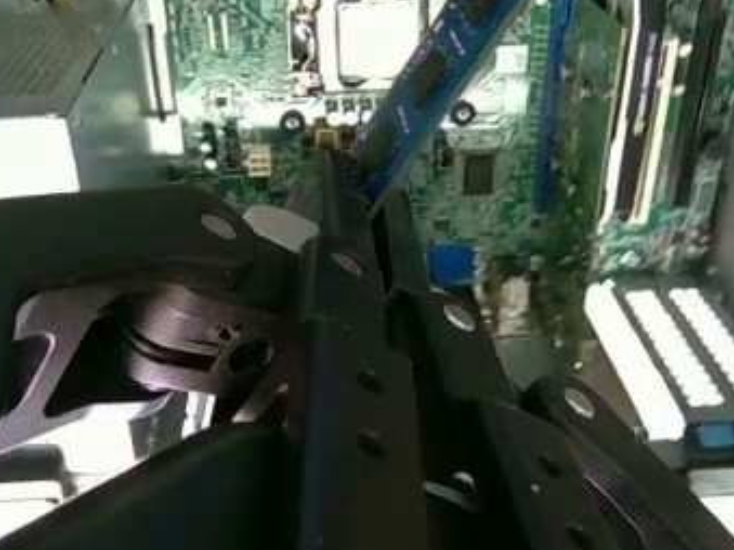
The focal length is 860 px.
What's the distance to the point at 89,507 from the camera position?
[A] 2.0 inches
[B] 2.9 inches
B
I'd like to know the distance between the point at 161,544 and the point at 89,507. [inches]
0.3 inches
I'm trying to tell which is farther from the camera, the point at 395,358 or the point at 577,282.
[A] the point at 577,282
[B] the point at 395,358
A
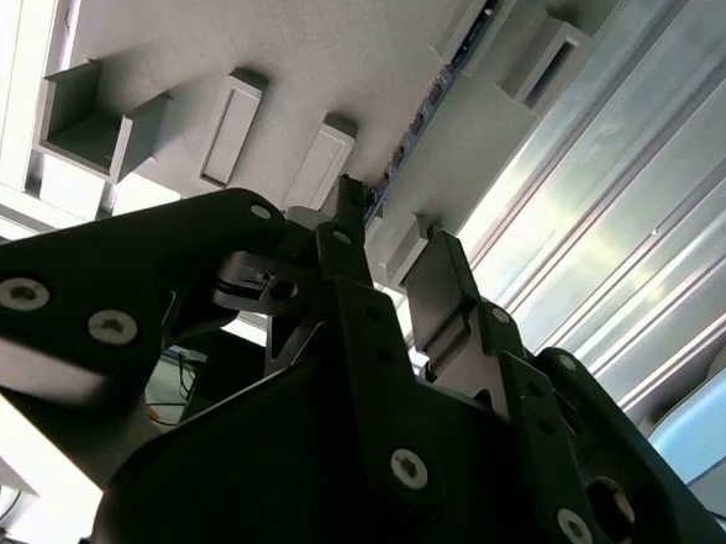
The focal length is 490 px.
What's the distance to the point at 258,473 from the camera position?
[A] 10.4 inches
[B] 5.1 inches
[C] 2.5 inches
C
I'd like to know the distance between the point at 319,70 and the point at 246,416.
[A] 16.4 inches
[B] 11.1 inches
[C] 7.5 inches
C
I'm trying to tell which is farther from the camera, the point at 319,70 or the point at 163,534.
[A] the point at 319,70
[B] the point at 163,534
A
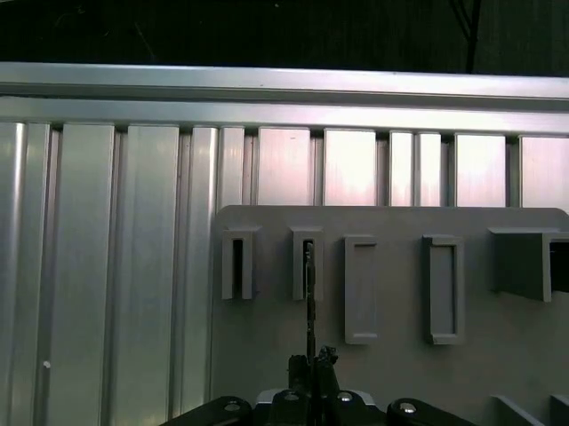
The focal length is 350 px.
What's the distance to the point at 271,33 from the camera position?
[A] 75.2 inches
[B] 40.5 inches
B
I'd like to know the distance between the point at 272,352 and the point at 93,216.
[A] 5.2 inches
[B] 9.5 inches
[C] 17.4 inches
A
I'm trying to tell which is farther from the camera, the point at 93,216 or the point at 518,38.
[A] the point at 93,216
[B] the point at 518,38
B
